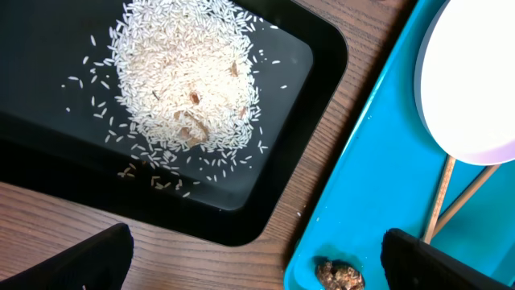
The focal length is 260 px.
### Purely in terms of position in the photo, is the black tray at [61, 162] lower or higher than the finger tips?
higher

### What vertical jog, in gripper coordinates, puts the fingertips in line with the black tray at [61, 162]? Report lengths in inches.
1.2 inches down

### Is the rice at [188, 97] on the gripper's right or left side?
left

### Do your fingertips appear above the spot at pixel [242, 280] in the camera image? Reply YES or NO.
YES

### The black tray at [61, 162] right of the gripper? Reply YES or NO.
NO

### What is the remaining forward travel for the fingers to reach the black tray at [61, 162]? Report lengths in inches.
4.2 inches

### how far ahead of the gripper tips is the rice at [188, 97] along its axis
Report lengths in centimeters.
13.2 centimeters

